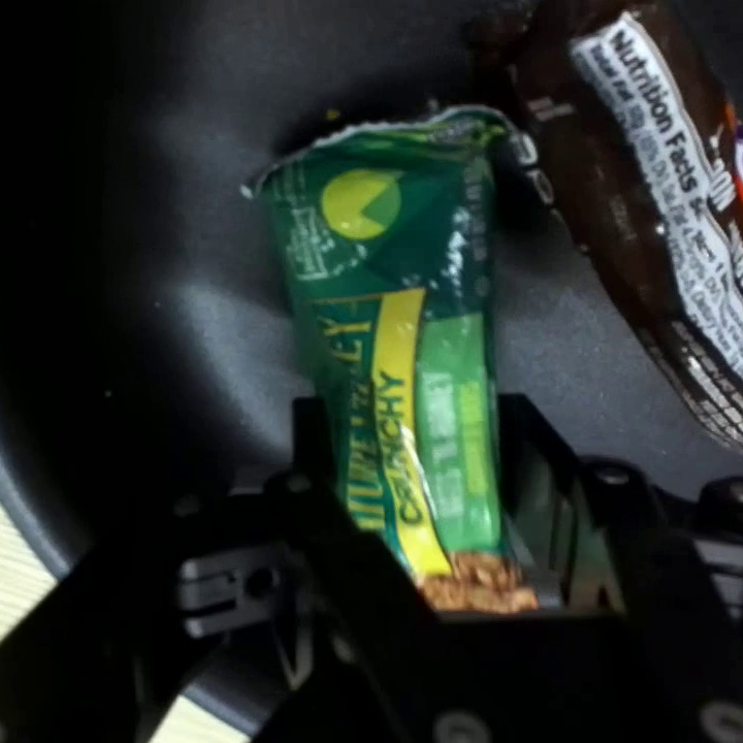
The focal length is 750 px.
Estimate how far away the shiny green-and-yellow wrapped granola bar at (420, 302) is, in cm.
14.6
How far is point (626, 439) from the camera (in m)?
0.192
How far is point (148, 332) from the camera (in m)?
0.175
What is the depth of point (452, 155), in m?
0.129
